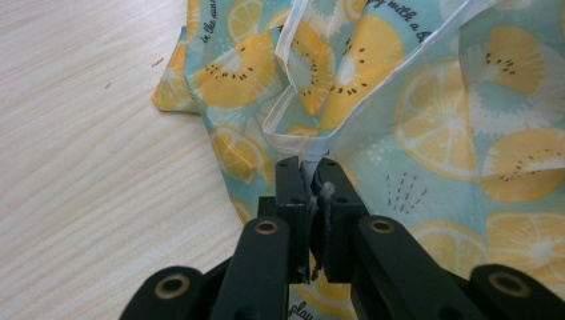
Quick one: depth of the spot at pixel (203, 48)? (Unit: cm) Answer in a sentence.

The range from the camera to the spot at pixel (203, 48) is 15.4 cm.

For my depth test, please say which of the spot at pixel (33, 59) and the spot at pixel (324, 54) is the farther object. Answer in a sentence.

Of the spot at pixel (33, 59) and the spot at pixel (324, 54), the more remote from the camera is the spot at pixel (33, 59).

If you stretched a string from the spot at pixel (324, 54) straight to the spot at pixel (203, 48), how long would it be? (Unit: cm) Answer in a sentence.

Measured in 3D, the distance from the spot at pixel (324, 54) to the spot at pixel (203, 48) is 6.4 cm.

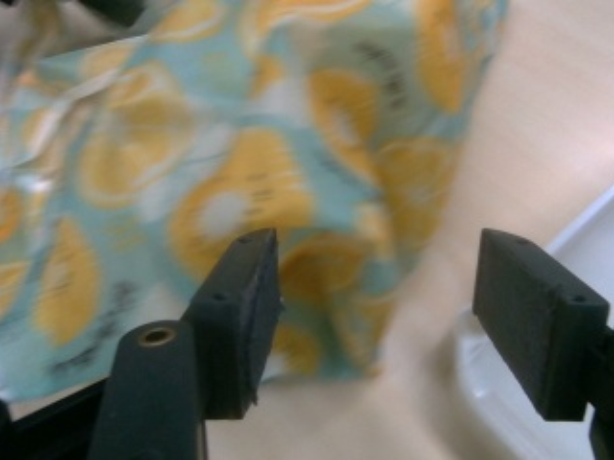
Quick one: depth of the spot at pixel (580, 171)? (Unit: cm) Answer in a sentence.

The range from the camera to the spot at pixel (580, 171) is 23.9 cm.

For my depth test, please say which of the spot at pixel (574, 129) and the spot at pixel (148, 338) is the farther object. Answer in a sentence.

Of the spot at pixel (574, 129) and the spot at pixel (148, 338), the more remote from the camera is the spot at pixel (574, 129).

If you stretched a string from the spot at pixel (465, 273) straight to the spot at pixel (540, 355), how long would it be? (Unit: cm) Answer in a sentence.

Measured in 3D, the distance from the spot at pixel (465, 273) to the spot at pixel (540, 355) is 14.4 cm.

